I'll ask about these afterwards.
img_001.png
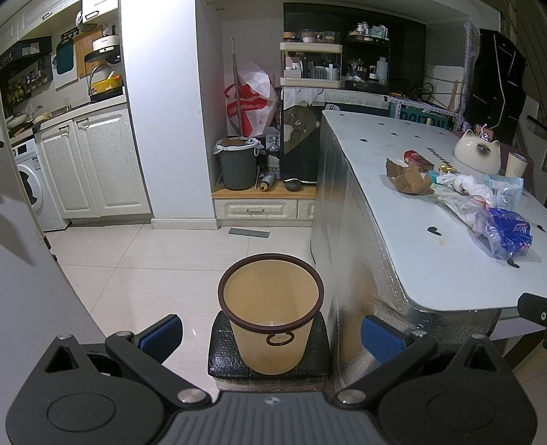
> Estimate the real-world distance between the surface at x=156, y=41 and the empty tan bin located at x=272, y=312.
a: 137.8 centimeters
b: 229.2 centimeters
a: 137.8 centimeters
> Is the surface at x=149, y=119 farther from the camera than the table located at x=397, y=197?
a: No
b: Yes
b: Yes
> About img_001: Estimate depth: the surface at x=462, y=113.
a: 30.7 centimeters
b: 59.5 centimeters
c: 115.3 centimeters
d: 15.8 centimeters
c: 115.3 centimeters
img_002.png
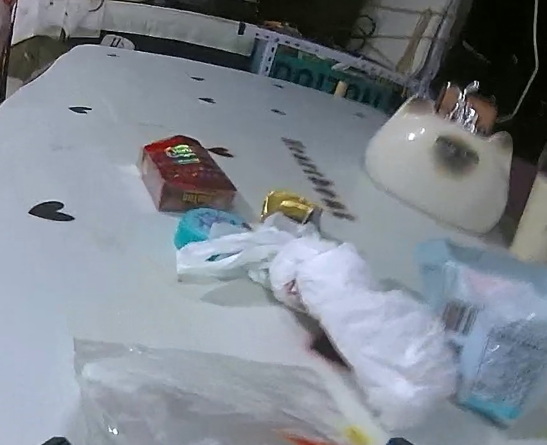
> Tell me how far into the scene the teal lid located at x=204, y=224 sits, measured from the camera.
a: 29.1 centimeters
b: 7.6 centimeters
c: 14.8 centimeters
a: 29.1 centimeters
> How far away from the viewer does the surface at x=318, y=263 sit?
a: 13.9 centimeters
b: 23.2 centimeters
b: 23.2 centimeters
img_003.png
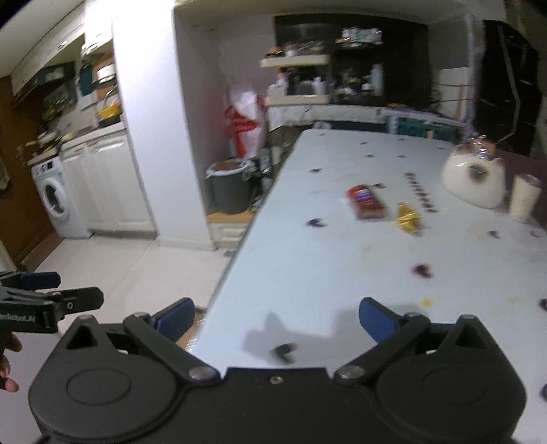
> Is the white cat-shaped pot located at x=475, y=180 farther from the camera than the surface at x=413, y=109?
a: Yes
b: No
b: No
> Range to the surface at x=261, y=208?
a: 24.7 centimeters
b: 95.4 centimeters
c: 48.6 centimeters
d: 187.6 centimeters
c: 48.6 centimeters
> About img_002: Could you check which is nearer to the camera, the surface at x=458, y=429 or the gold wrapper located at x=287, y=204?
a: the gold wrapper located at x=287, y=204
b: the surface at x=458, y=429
b: the surface at x=458, y=429
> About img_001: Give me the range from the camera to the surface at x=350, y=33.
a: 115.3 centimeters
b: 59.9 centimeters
a: 115.3 centimeters
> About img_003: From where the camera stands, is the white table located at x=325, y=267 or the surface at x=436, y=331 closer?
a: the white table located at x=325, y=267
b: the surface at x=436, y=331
b: the surface at x=436, y=331
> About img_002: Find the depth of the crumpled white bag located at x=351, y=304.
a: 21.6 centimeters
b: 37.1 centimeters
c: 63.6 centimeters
a: 21.6 centimeters
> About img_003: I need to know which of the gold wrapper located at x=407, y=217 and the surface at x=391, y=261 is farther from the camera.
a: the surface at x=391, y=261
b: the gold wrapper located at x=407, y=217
b: the gold wrapper located at x=407, y=217
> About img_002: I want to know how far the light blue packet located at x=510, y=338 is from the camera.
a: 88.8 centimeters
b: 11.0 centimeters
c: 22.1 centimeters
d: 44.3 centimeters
c: 22.1 centimeters
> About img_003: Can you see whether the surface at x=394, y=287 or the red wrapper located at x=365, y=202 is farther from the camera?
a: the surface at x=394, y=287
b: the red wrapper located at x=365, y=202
b: the red wrapper located at x=365, y=202
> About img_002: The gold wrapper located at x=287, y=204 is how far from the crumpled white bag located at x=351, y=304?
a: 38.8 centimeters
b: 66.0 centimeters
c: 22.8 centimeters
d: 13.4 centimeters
d: 13.4 centimeters
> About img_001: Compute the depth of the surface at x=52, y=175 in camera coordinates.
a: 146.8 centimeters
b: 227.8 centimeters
a: 146.8 centimeters
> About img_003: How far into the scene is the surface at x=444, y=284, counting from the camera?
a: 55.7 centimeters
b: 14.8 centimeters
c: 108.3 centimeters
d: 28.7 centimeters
d: 28.7 centimeters
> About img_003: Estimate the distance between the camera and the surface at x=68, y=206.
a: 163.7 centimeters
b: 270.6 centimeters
a: 163.7 centimeters
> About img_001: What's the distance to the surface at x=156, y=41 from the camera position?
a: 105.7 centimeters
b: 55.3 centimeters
a: 105.7 centimeters
